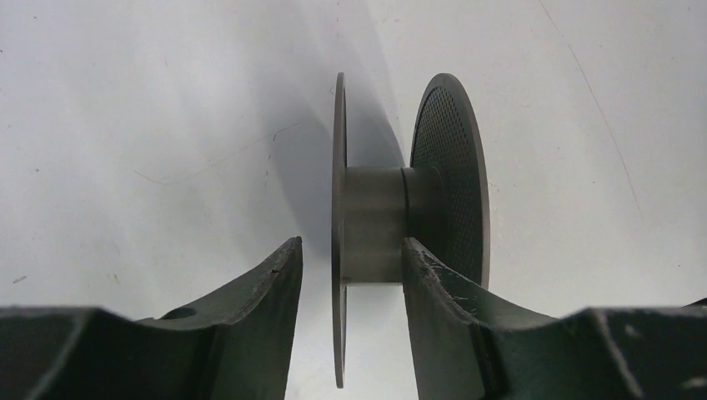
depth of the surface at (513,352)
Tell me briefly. 49 mm from the camera.
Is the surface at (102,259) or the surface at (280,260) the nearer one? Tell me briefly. The surface at (280,260) is closer.
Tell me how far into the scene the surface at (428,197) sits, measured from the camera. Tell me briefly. 216 mm, roughly.
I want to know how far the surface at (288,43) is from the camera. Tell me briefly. The camera is 344 mm from the surface at (288,43).
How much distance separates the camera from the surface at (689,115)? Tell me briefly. It's 349 mm away.
